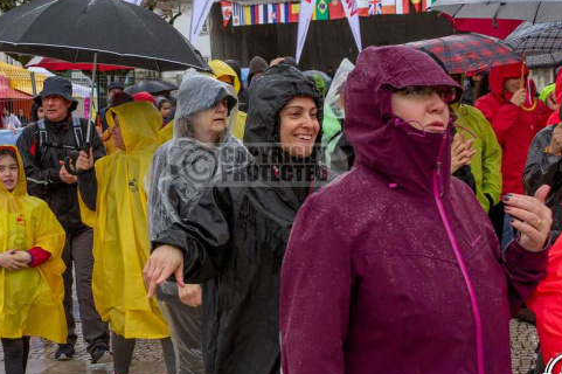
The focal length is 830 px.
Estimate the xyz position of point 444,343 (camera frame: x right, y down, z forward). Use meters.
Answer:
(0.41, 0.39, 2.12)

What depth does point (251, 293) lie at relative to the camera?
125 inches

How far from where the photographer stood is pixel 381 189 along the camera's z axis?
2.22 metres

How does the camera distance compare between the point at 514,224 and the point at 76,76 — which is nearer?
the point at 514,224

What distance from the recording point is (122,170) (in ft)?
19.0

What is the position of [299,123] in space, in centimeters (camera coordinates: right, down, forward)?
(7, -25, 329)

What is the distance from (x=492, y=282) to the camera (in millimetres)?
2235

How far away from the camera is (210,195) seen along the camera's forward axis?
3.19 m

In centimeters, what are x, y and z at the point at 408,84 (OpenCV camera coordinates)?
(33, -27, 218)

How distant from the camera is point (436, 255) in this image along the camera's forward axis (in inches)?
85.0

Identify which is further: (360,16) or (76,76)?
(76,76)

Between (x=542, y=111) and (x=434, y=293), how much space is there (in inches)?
248

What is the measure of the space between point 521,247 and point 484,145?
3.85m

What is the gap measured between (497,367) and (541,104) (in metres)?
6.30

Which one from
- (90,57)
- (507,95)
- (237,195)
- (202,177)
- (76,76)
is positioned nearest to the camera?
(237,195)

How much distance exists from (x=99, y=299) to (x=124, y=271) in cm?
33

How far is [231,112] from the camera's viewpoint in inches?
194

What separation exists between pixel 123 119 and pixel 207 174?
135 cm

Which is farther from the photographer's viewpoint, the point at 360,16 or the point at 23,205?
the point at 360,16

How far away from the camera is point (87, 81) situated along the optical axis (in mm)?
22346

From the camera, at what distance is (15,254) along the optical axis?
539 cm

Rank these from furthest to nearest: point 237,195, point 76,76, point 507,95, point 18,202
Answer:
point 76,76 → point 507,95 → point 18,202 → point 237,195

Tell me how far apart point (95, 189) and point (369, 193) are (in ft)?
13.2
